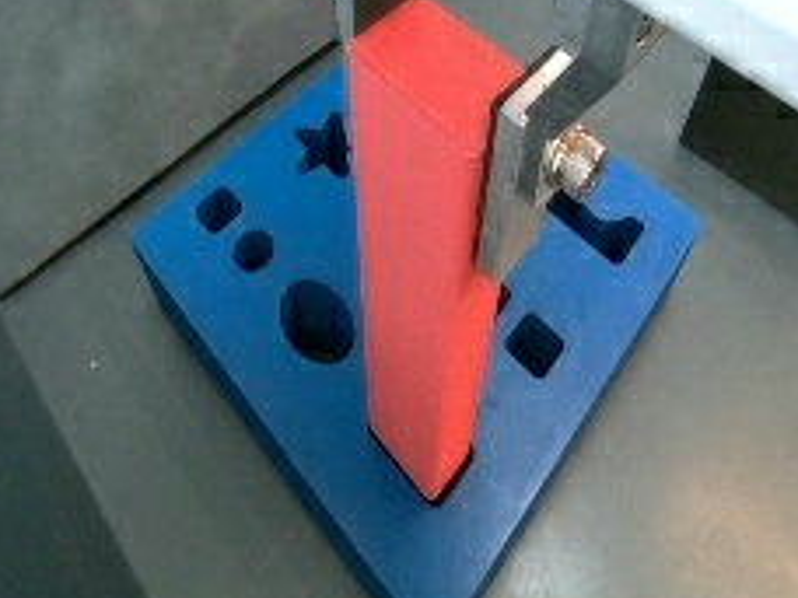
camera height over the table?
10.8 in.
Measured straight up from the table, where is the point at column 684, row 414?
0.0 in.
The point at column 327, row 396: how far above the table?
1.9 in.
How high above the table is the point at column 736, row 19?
9.3 in.
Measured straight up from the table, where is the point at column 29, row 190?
1.2 in.
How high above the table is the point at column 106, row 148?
1.1 in.
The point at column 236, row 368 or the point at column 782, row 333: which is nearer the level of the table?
The point at column 782, row 333.
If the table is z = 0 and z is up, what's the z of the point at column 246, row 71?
0.8 in.
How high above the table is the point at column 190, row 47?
1.6 in.
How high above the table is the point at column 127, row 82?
1.7 in.
